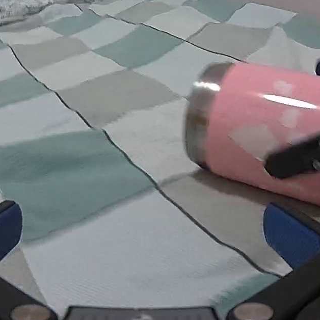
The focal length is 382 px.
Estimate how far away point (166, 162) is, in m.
0.284
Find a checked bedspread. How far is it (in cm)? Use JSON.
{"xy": [54, 127], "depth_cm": 34.4}
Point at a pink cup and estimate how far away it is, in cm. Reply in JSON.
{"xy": [268, 127], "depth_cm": 21.1}
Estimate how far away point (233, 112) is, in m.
0.224
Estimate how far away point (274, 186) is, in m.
0.227
